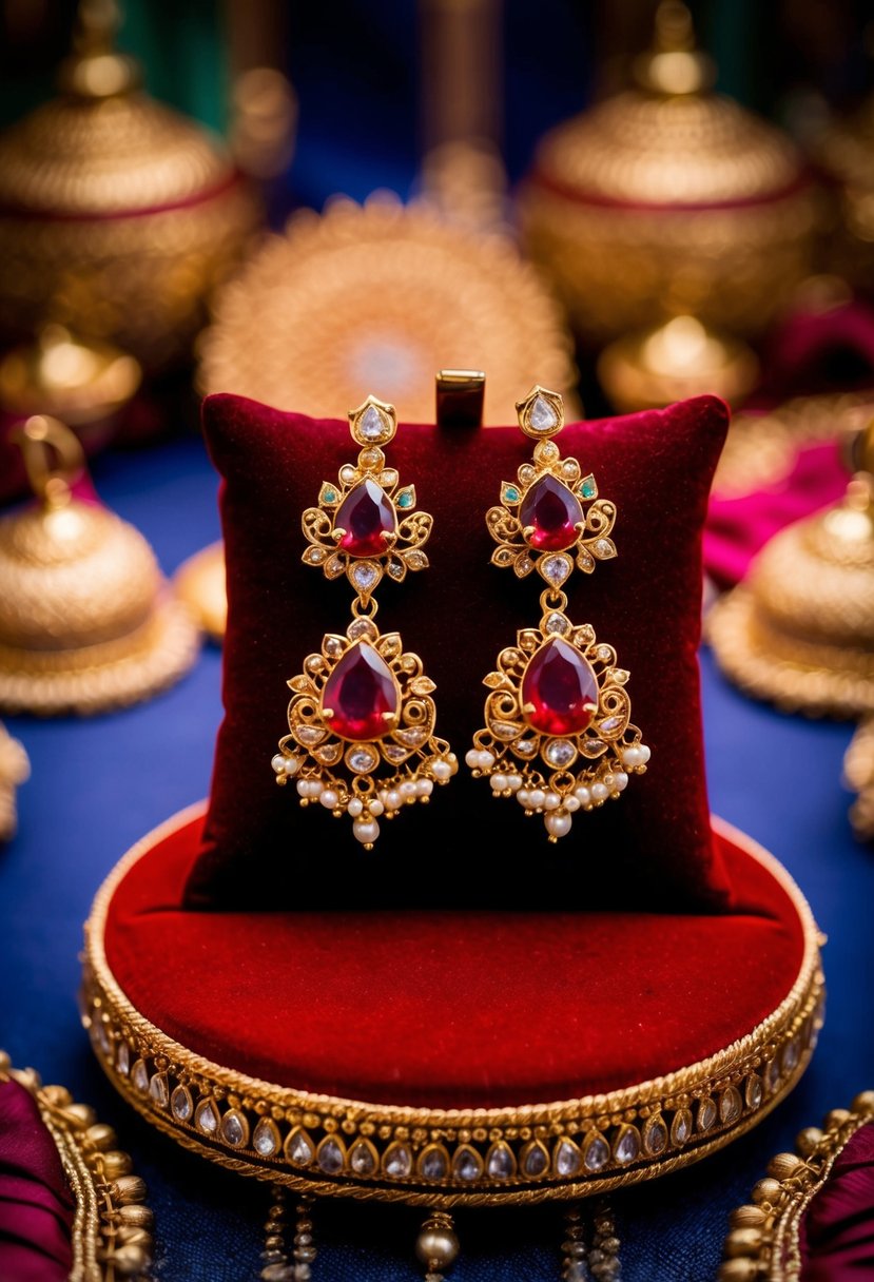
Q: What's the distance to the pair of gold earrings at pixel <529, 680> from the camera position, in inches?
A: The pair of gold earrings at pixel <529, 680> sits about 16 in away.
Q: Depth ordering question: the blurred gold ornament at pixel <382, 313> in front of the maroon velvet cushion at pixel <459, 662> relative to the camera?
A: no
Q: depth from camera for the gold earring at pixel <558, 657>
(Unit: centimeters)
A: The camera is 40 cm from the gold earring at pixel <558, 657>.
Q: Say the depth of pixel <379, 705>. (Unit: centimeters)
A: Its depth is about 40 cm.
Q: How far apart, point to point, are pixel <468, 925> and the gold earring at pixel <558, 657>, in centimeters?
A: Estimated: 5 cm.
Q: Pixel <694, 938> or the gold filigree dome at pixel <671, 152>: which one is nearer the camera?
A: Pixel <694, 938> is closer to the camera.
